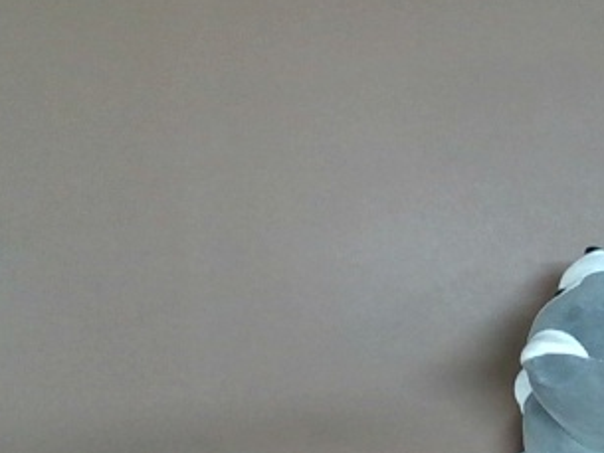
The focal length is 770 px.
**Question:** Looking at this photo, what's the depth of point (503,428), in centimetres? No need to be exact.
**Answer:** 59

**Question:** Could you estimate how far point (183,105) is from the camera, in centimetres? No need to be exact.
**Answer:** 65

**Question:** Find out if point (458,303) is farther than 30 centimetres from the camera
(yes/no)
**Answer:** Yes.

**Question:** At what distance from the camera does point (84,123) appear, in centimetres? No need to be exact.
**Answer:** 66

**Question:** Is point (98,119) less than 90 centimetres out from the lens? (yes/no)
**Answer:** Yes.

